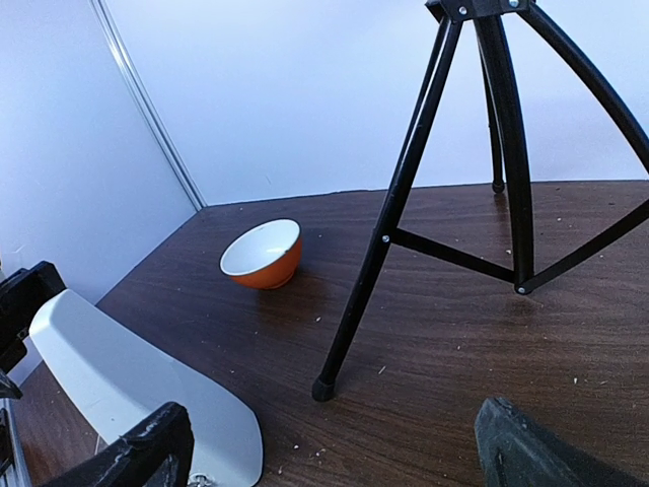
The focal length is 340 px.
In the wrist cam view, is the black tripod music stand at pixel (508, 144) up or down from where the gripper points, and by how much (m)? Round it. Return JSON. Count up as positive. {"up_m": 0.07}
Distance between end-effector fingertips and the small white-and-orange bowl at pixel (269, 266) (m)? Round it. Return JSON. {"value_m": 0.32}
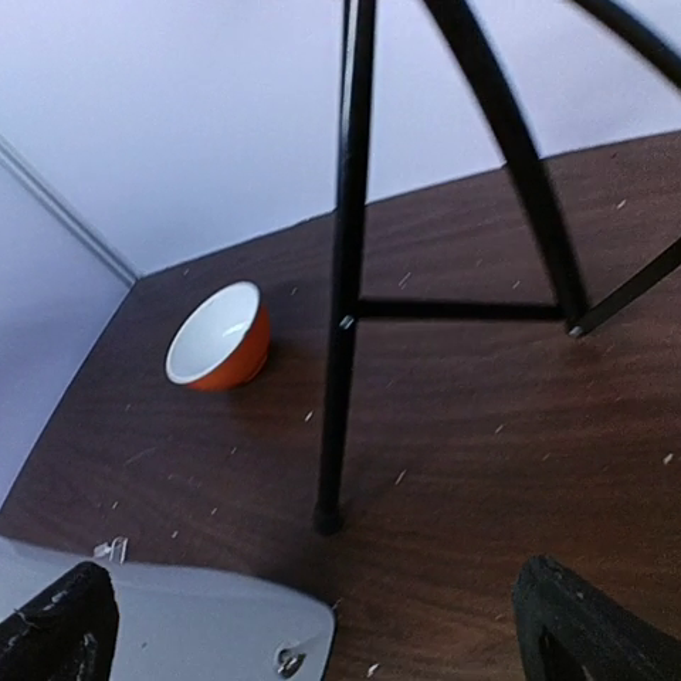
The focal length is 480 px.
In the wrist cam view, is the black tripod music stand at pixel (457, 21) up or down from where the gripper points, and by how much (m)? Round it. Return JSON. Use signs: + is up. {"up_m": 0.14}
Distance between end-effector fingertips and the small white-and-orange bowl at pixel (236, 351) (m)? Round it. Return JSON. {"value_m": 0.33}
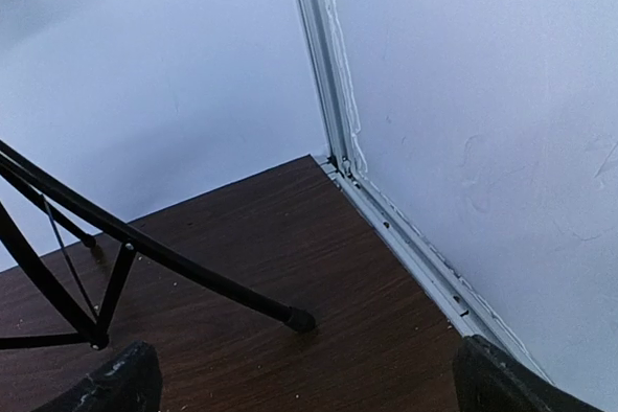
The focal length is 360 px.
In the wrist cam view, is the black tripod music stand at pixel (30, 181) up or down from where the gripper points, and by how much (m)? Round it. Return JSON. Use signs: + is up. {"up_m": 0.01}
